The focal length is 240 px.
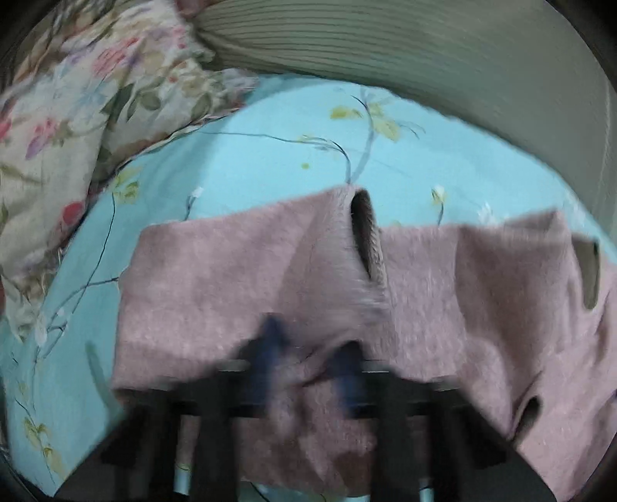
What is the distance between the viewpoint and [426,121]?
22.9 centimetres

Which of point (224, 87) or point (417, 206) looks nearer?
point (417, 206)

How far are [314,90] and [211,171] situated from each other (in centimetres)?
15.5

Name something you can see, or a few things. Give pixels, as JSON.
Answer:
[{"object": "striped grey pillow", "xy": [386, 50]}, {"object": "floral quilt", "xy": [77, 116]}]

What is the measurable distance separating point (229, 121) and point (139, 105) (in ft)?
0.328

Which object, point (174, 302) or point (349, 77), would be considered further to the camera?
point (349, 77)

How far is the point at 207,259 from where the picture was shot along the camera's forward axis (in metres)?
0.132

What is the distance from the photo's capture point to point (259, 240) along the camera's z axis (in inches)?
5.26

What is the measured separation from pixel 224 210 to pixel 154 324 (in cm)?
9.9

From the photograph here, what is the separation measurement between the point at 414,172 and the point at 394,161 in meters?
0.021

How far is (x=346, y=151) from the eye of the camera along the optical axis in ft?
0.634

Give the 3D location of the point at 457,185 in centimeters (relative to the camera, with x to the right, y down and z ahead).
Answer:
(15.0, -7.4, 19.0)

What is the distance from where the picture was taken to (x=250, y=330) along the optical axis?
113 mm

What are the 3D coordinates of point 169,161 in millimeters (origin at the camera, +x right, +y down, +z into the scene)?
(-139, -103, 204)

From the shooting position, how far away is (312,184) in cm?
17.8

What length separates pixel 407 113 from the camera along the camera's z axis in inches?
9.11

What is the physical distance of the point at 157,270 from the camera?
0.129 m

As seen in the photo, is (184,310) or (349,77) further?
(349,77)
